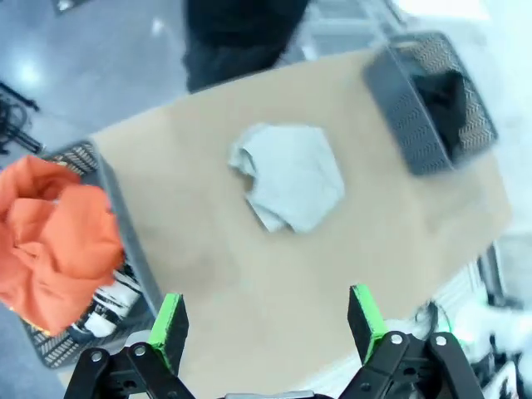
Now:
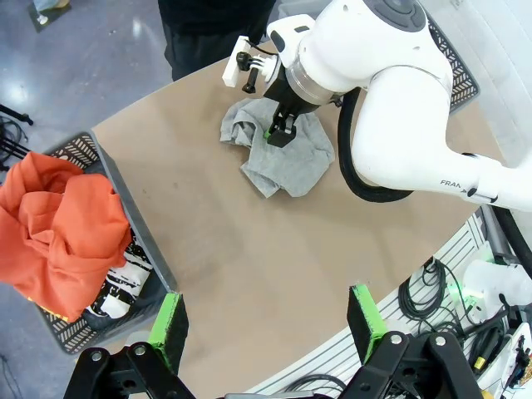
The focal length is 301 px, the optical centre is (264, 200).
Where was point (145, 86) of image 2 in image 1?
[157, 88]
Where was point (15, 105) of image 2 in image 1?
[23, 88]
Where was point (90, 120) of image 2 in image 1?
[96, 117]
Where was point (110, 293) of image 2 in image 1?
[95, 311]
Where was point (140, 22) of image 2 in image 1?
[161, 22]
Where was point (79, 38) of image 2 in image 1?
[96, 30]
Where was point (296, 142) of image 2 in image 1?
[306, 175]
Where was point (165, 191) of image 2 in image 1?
[165, 211]
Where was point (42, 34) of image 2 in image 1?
[61, 19]
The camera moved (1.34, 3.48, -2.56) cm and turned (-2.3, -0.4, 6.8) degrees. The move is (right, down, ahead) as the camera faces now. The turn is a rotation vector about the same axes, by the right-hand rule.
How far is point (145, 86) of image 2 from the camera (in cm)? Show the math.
Match in image 1: (157, 88)
Lens distortion: too large to triangulate
Depth by eye ≈ 142.1 cm
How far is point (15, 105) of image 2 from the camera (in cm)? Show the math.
Match in image 1: (23, 88)
Lens distortion: too large to triangulate
Depth by eye ≈ 128.5 cm
